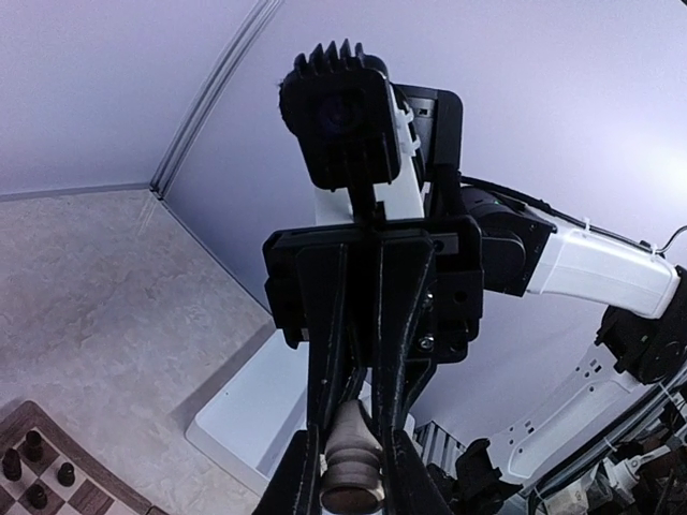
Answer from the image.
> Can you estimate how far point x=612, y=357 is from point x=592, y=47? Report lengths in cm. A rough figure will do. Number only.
49
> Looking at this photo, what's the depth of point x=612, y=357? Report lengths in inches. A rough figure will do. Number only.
12
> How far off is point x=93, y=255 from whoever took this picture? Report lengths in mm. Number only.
455
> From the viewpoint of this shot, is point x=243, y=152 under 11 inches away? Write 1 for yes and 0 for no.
0
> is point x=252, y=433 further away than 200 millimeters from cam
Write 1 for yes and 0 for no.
1
